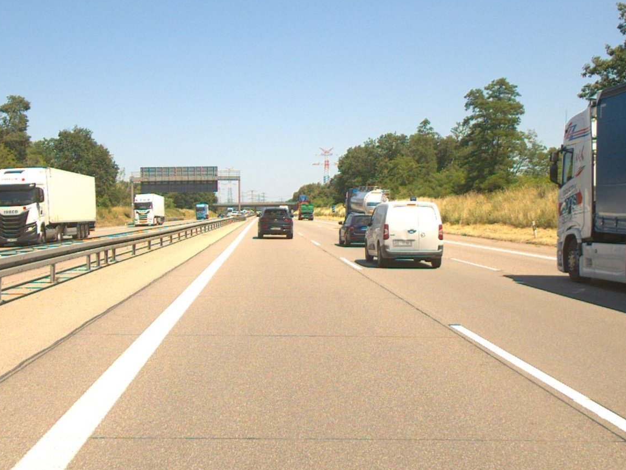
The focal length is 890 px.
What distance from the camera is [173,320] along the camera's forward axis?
40.5ft

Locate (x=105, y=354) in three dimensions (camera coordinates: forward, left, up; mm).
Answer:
(9373, 2206, -1211)

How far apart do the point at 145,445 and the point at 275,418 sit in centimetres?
108

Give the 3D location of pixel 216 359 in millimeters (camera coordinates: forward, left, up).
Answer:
(9167, 994, -1229)

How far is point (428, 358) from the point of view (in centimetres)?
958

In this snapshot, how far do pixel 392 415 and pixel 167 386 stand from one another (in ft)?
7.22

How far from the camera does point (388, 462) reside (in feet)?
18.2

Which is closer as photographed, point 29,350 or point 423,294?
point 29,350

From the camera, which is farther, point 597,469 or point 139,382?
point 139,382

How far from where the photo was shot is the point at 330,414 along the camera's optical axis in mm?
6849

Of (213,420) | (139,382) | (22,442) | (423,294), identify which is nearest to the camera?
(22,442)

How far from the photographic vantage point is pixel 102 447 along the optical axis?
5801mm

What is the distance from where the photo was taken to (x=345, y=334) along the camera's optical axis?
11.3 meters

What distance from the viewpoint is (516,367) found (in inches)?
355

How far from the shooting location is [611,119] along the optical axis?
1867cm

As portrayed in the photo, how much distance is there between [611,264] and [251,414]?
13.6 meters

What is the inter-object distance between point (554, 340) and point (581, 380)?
106 inches

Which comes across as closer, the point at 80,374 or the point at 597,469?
the point at 597,469

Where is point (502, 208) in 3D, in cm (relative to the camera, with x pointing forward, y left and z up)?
(6157, -1309, 178)

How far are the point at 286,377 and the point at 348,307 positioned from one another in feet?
20.2

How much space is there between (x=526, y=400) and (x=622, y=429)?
1.03 m

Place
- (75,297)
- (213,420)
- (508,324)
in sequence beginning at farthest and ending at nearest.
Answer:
(75,297) > (508,324) > (213,420)

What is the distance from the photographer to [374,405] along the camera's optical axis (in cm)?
715
